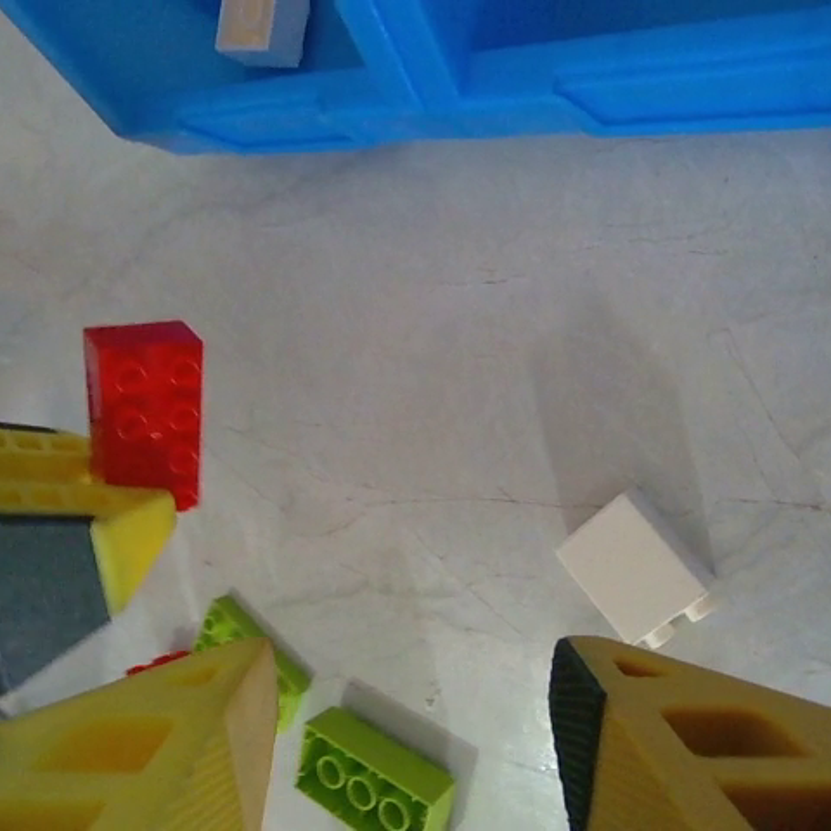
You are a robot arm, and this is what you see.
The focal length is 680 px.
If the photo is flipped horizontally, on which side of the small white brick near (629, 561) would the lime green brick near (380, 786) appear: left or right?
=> Right
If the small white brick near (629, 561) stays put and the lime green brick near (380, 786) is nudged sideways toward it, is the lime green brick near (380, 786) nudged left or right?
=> Right
